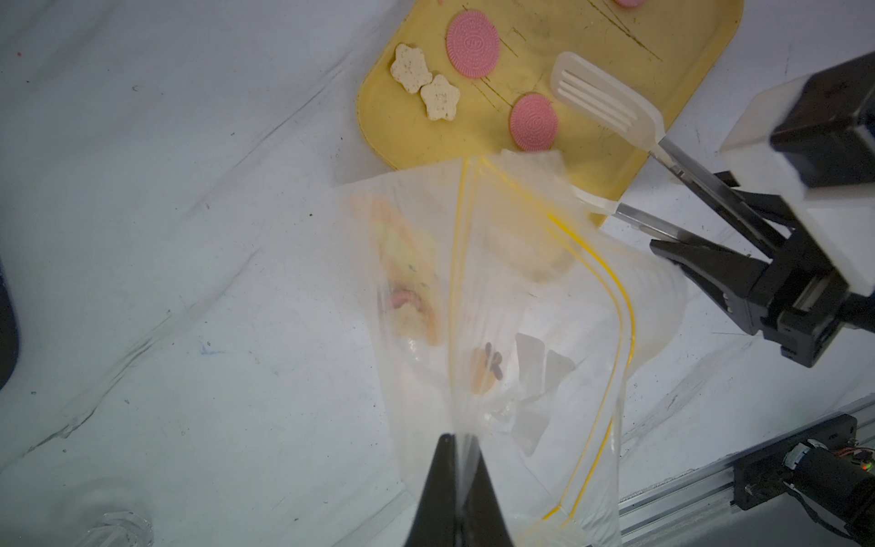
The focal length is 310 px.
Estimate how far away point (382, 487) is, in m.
0.291
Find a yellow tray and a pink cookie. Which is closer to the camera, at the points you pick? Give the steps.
Yellow tray: at (657, 44), depth ≈ 27.0 cm
Pink cookie: at (472, 35), depth ≈ 23.3 cm
Comparison: 23.3 < 27.0
Closer: pink cookie
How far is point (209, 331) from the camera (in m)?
0.234
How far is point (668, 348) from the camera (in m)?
0.337
